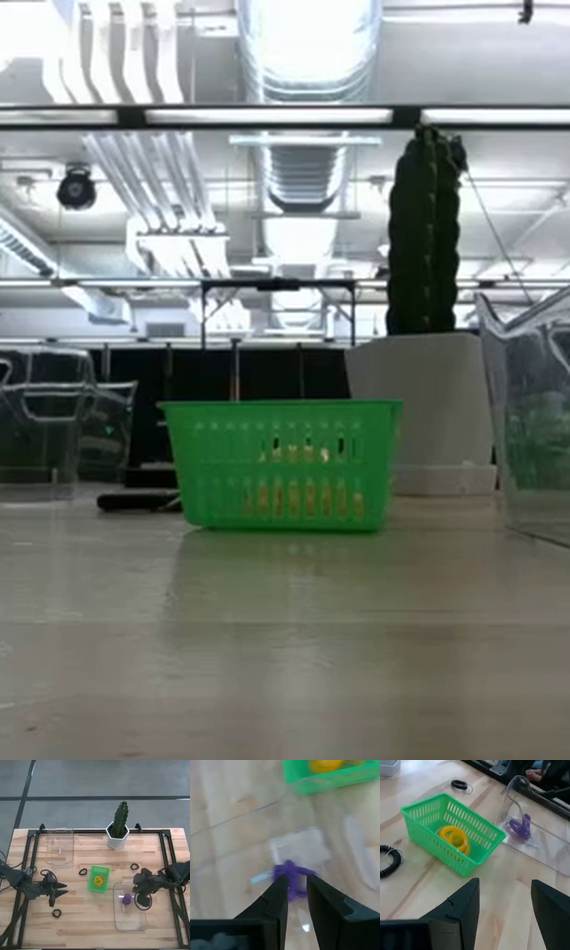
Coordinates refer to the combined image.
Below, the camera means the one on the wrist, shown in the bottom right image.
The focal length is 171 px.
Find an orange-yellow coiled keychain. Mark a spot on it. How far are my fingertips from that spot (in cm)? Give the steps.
Where the fingertips would meet: pixel (508, 886), depth ≈ 11.0 cm
Orange-yellow coiled keychain: pixel (454, 838), depth ≈ 32.9 cm
Forward = object depth - fingertip depth = 32.9 - 11.0 = 21.9 cm
Right of the fingertips ≈ -8.4 cm
Down from the fingertips ≈ -5.5 cm
Straight-line distance = sqrt(forward^2 + right^2 + down^2) = sqrt(21.9^2 + (-8.4)^2 + (-5.5)^2) = 24.1 cm
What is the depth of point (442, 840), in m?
0.260
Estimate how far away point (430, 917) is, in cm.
6.0
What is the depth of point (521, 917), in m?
0.282
